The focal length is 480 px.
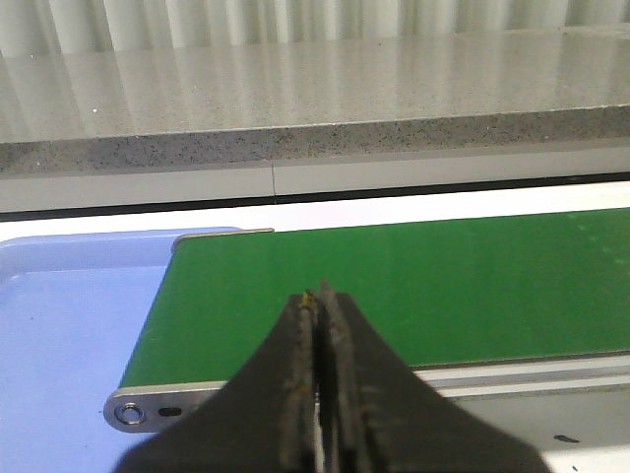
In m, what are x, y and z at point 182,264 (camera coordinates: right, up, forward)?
(-0.094, -0.035, 0.343)

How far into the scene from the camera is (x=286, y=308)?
0.109m

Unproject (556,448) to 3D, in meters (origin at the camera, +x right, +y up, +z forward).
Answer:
(0.140, -0.136, 0.282)

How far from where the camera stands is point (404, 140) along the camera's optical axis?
536 millimetres

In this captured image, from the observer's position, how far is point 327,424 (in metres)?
0.097

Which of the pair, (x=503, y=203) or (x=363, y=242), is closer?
(x=363, y=242)

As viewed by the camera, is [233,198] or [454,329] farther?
[233,198]

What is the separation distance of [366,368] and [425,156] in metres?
0.491

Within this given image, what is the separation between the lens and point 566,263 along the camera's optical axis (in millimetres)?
321

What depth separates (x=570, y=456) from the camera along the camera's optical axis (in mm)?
277

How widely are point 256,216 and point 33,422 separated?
0.287m

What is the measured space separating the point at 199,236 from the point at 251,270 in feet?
0.213

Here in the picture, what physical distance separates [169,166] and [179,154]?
18mm

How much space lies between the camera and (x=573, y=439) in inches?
11.21

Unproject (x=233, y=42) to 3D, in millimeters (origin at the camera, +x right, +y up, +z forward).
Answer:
(-166, 348, 982)

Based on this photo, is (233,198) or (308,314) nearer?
(308,314)

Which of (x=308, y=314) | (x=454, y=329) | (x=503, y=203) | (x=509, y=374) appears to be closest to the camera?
(x=308, y=314)

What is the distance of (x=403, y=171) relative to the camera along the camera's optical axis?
0.558m

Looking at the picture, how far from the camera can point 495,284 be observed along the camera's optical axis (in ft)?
1.003

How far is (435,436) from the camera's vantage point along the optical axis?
62 millimetres

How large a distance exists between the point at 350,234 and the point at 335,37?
73.7cm

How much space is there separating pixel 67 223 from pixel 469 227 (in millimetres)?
428

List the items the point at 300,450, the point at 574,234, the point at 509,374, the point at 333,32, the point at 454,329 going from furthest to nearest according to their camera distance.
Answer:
the point at 333,32 > the point at 574,234 > the point at 454,329 > the point at 509,374 > the point at 300,450
